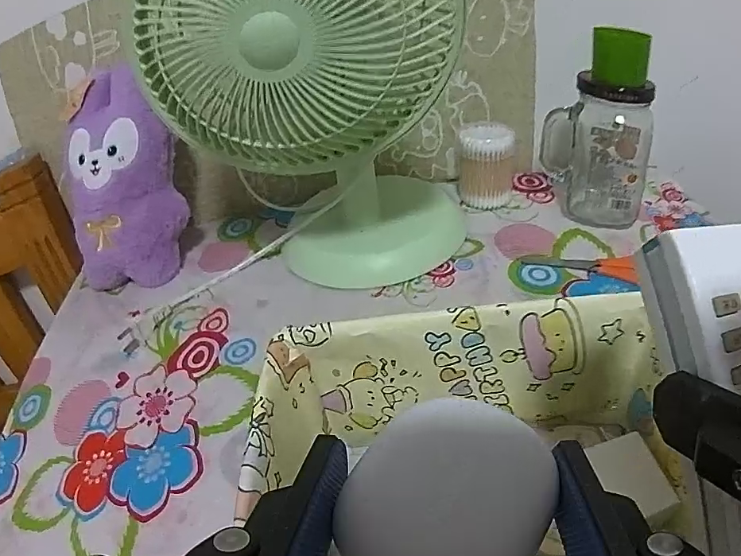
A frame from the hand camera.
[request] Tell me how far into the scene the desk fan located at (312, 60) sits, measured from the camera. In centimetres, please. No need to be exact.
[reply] ~24 centimetres
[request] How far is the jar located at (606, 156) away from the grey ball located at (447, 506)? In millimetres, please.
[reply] ~388 millimetres
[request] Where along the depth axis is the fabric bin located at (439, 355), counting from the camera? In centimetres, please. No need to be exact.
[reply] ~23 centimetres
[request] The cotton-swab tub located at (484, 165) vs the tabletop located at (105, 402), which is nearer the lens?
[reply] The tabletop
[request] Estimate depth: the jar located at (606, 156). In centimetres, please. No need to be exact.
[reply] ~41 centimetres
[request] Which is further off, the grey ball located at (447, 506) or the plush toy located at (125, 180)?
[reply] The plush toy
